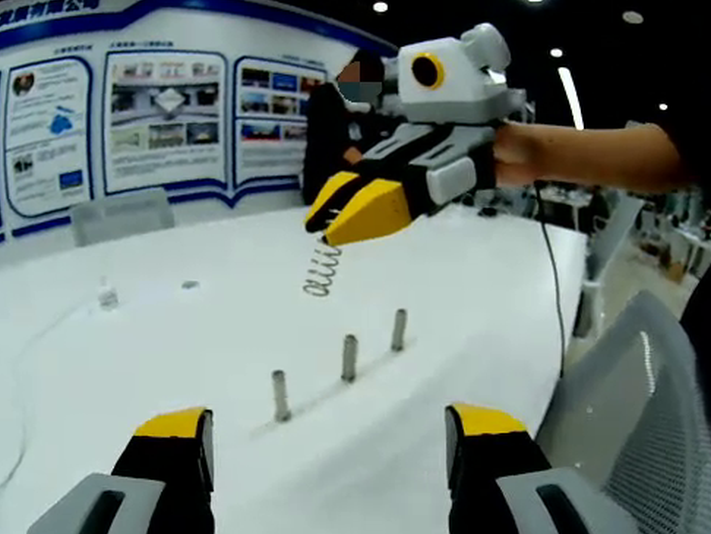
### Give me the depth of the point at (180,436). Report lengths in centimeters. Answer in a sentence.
I'd estimate 7.5 cm.

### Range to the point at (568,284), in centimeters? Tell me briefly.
64.6 cm, roughly.

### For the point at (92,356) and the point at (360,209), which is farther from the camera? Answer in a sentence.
The point at (92,356) is the more distant one.

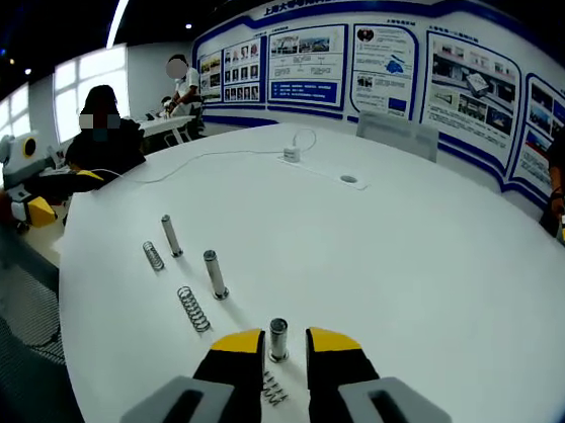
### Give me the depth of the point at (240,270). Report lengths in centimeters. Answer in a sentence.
I'd estimate 23.4 cm.

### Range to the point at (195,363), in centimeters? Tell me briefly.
13.6 cm, roughly.

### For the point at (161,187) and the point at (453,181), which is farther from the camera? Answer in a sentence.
The point at (453,181) is the more distant one.

